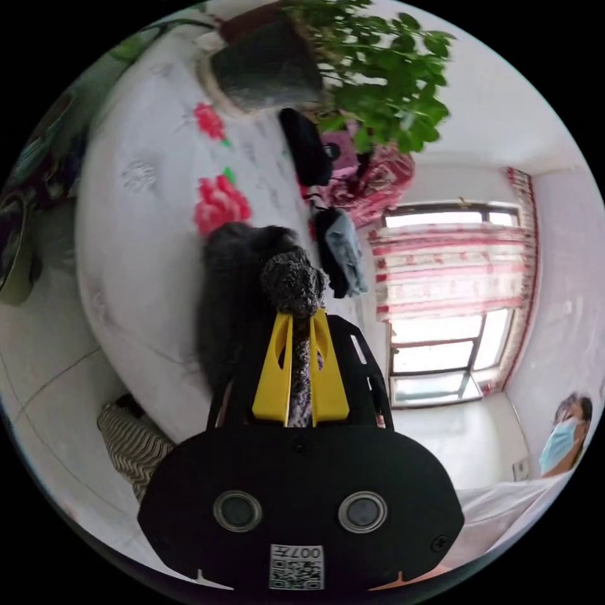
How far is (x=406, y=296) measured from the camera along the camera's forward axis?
67.56 inches

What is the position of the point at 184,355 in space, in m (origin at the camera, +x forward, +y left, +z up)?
(0.133, 0.107, -0.043)

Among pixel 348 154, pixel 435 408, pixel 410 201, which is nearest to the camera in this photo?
pixel 348 154

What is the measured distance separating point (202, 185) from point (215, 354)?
0.184m

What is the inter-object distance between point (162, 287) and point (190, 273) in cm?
3.1

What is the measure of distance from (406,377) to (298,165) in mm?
2739

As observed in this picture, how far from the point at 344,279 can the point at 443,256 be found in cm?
157.5

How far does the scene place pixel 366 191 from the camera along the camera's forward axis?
2.407ft

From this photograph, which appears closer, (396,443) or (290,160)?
(396,443)

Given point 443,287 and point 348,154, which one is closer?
point 348,154

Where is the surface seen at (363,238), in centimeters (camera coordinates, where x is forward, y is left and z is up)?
(166.0, -59.1, 69.8)

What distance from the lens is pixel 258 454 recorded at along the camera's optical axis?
4.2 cm

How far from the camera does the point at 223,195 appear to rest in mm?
184

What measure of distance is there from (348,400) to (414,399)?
3051 millimetres

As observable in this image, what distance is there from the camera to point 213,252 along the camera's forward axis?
156 mm

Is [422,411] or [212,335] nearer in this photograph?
[212,335]

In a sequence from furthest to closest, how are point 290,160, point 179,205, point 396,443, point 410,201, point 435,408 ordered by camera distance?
point 435,408, point 410,201, point 290,160, point 179,205, point 396,443

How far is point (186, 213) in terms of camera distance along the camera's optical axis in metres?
0.135

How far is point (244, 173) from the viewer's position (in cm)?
22.3

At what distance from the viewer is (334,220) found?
0.524 metres

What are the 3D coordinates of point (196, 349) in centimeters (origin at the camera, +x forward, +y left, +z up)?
(14.5, 10.1, -3.9)

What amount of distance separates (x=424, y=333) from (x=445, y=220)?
1.408m

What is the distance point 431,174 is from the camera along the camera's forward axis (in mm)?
1183
